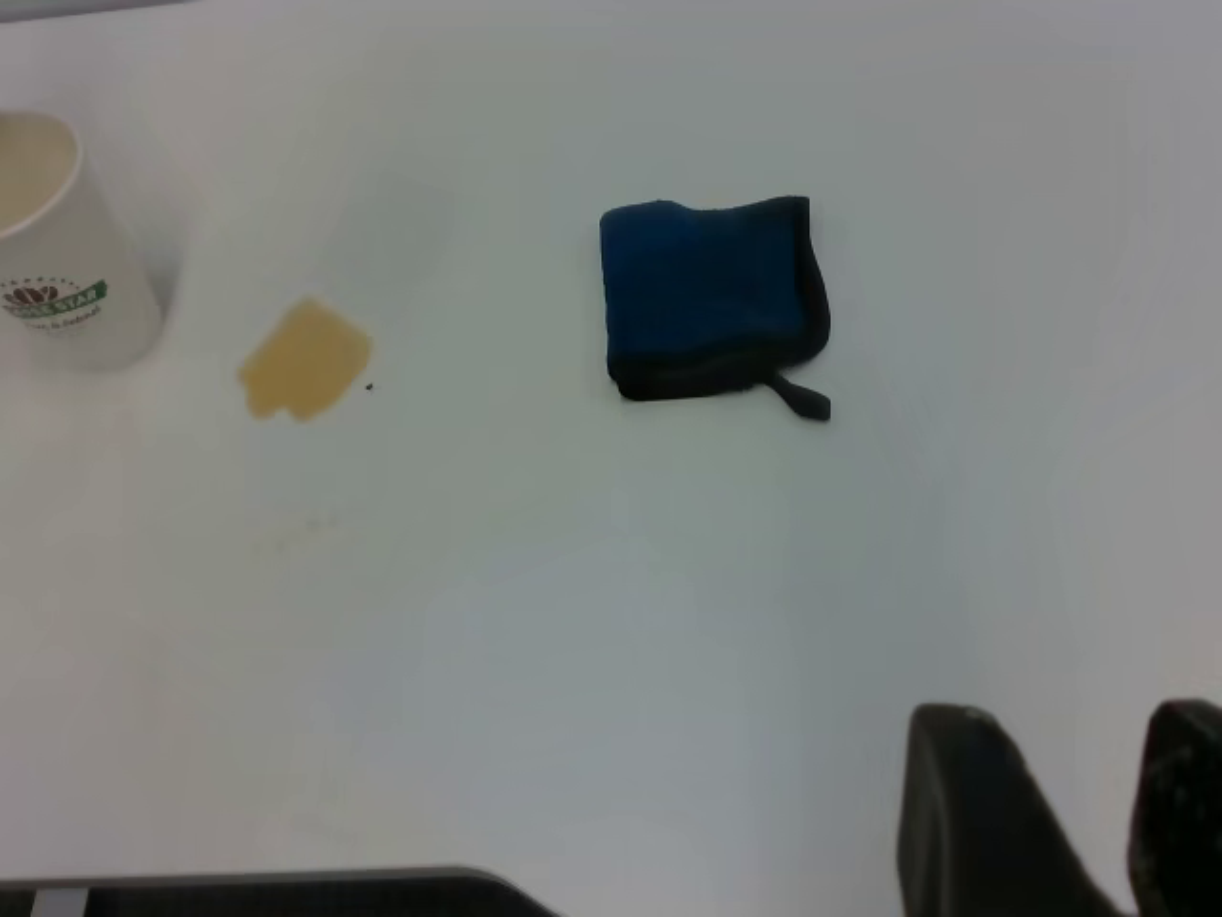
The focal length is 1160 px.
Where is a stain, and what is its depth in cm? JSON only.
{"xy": [316, 352], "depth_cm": 60.6}
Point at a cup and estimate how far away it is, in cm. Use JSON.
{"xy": [73, 285], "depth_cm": 55.0}
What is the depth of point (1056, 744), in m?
0.458
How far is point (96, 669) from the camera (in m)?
0.525
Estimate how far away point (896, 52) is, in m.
0.671
